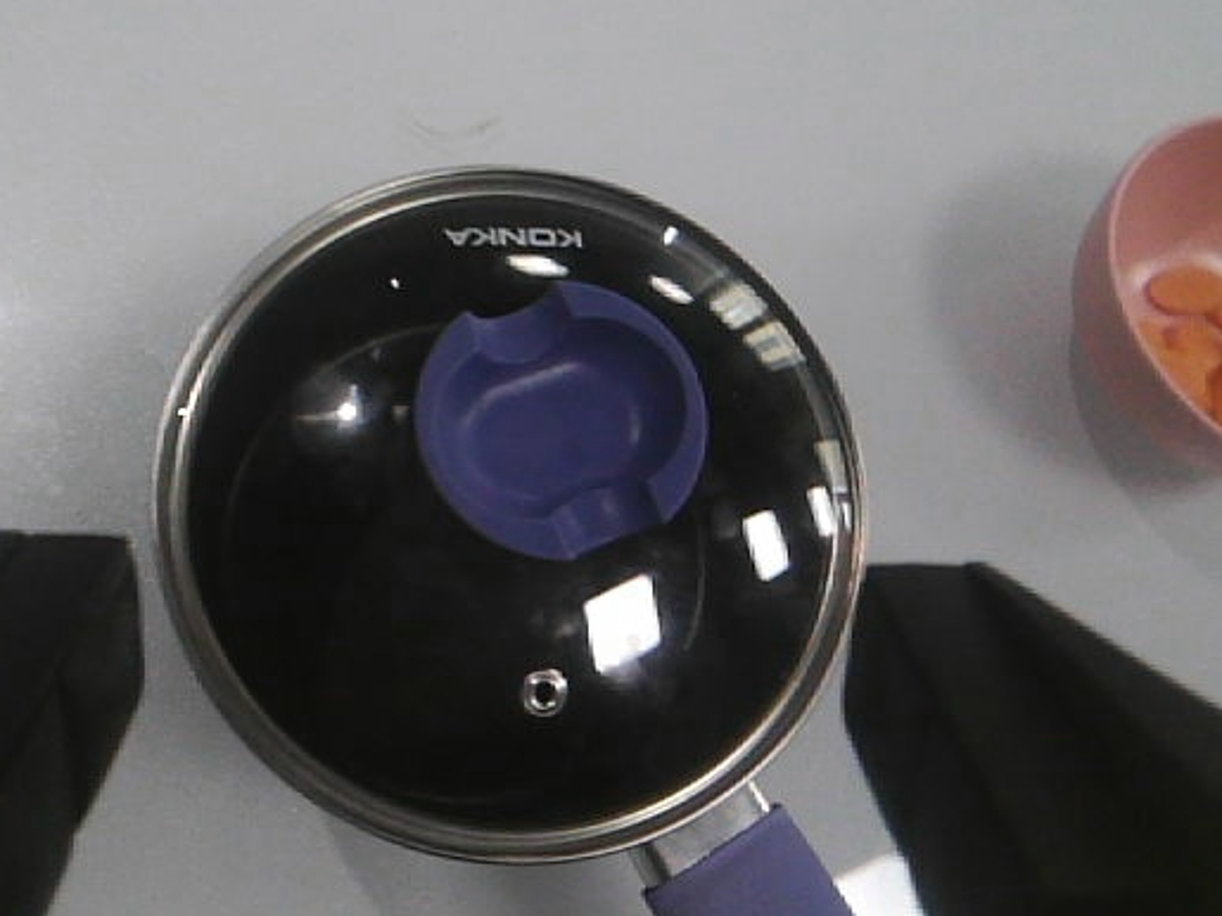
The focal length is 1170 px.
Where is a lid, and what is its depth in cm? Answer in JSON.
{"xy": [506, 530], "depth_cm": 23.0}
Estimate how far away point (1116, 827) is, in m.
0.077
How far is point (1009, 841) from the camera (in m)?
0.078
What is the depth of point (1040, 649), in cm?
9.0
